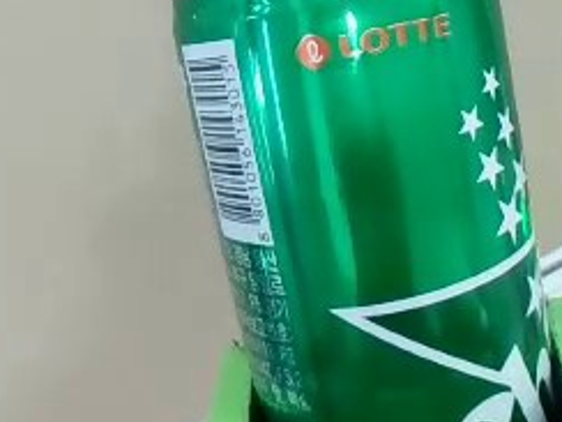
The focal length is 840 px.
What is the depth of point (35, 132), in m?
0.309
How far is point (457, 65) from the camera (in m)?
0.111
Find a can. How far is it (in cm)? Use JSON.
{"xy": [376, 282], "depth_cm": 10.9}
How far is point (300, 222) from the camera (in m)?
0.109
